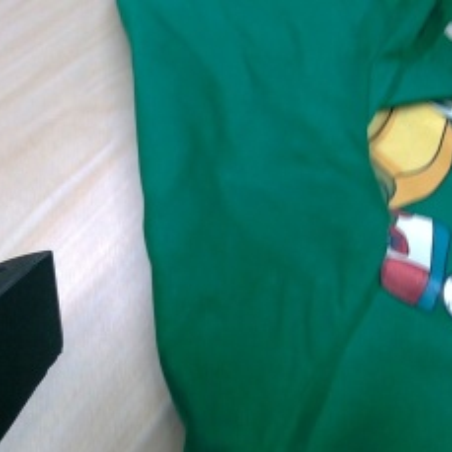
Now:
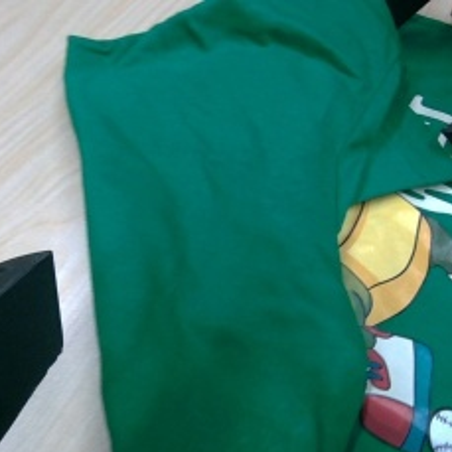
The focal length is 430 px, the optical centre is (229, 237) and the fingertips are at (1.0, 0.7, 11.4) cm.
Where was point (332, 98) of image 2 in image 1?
[368, 7]
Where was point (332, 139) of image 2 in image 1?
[367, 45]
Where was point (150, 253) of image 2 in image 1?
[193, 122]
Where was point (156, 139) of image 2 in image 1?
[202, 31]
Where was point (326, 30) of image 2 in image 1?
out of view
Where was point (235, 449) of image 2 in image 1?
[266, 289]
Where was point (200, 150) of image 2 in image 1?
[242, 45]
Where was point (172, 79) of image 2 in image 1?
out of view
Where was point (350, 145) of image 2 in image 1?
[383, 53]
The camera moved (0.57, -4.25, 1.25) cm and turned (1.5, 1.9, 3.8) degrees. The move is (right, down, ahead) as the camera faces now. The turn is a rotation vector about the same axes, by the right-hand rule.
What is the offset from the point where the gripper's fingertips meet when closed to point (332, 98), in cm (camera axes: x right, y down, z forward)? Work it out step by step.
In image 1: (368, 7)
Lens distortion: small
With the camera's turn undone = (368, 7) rotated by (-1.5, -1.9, -3.8) degrees = (336, 15)
Shift in y = 15 - 98 = -83 px
Pixels from centre = 15 - 237 = -222 px
Depth = (focal length · move down - pixels from centre · move ahead) / shift = (430 · (-4.25) - (-222) · 1.25) / (-83) = (-1827.5 - (-277.5)) / (-83) = -1550 / (-83) = 18.7 cm
Right of the camera = (x - centre x) · depth / focal length = (332 - 229) · 18.7 / 430 = 4.5 cm
Down from the camera = (y - centre y) · depth / focal length = (98 - 237) · 18.7 / 430 = -6.0 cm
Offset = (right, down, depth) - fingertips = (4.5, -6.0, 18.7) - (1.0, 0.7, 11.4) = (3.5, -6.7, 7.3) cm
Between the fingers? no
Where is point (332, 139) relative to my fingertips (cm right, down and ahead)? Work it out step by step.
In image 1: (367, 45)
Lens distortion: small
With the camera's turn undone = (367, 45) rotated by (-1.5, -1.9, -3.8) degrees = (338, 52)
Shift in y = 52 - 139 = -87 px
Pixels from centre = 52 - 237 = -185 px
Depth = (focal length · move down - pixels from centre · move ahead) / shift = (430 · (-4.25) - (-185) · 1.25) / (-87) = (-1827.5 - (-231.25)) / (-87) = -1596.25 / (-87) = 18.3 cm
Right of the camera = (x - centre x) · depth / focal length = (332 - 229) · 18.3 / 430 = 4.4 cm
Down from the camera = (y - centre y) · depth / focal length = (139 - 237) · 18.3 / 430 = -4.2 cm
Offset = (right, down, depth) - fingertips = (4.4, -4.2, 18.3) - (1.0, 0.7, 11.4) = (3.4, -4.9, 6.9) cm
Between the fingers? no
